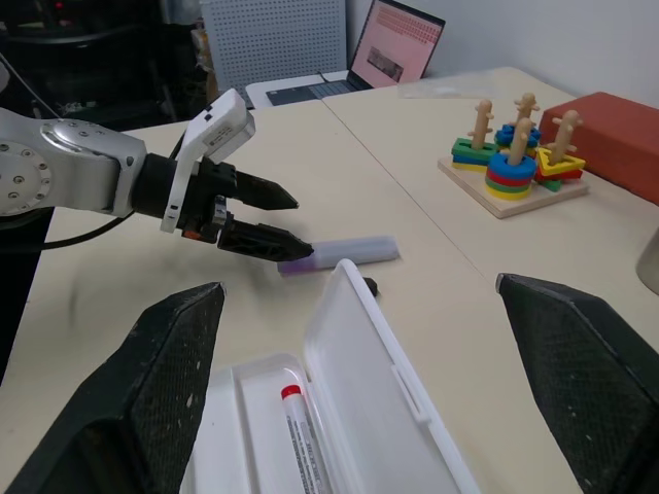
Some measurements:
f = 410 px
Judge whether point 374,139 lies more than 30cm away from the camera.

yep

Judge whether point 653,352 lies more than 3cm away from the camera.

yep

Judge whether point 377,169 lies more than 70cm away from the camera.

nope

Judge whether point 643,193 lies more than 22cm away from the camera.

yep

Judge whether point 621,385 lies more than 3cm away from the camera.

yep

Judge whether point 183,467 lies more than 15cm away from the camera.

nope

